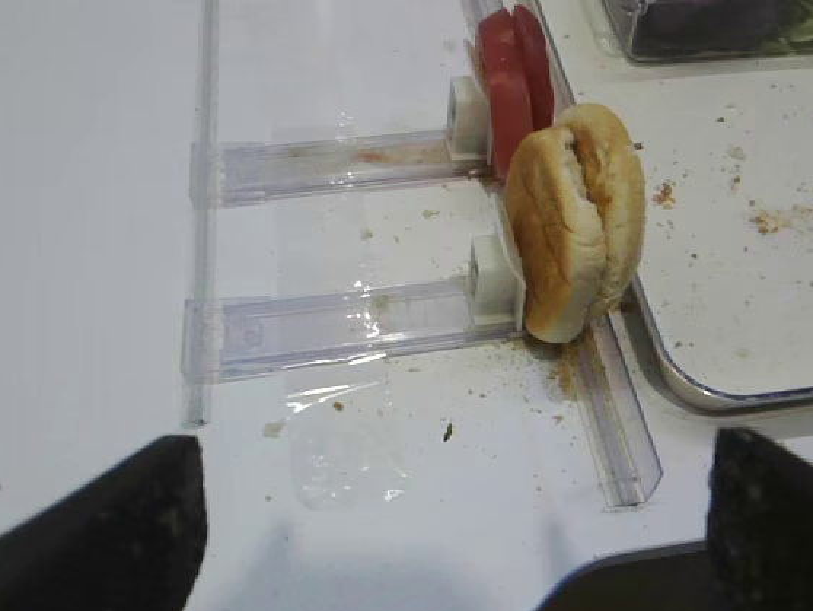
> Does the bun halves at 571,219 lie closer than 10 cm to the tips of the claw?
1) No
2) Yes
1)
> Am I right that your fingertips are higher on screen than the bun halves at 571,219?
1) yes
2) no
2)
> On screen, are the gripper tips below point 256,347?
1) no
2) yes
2)
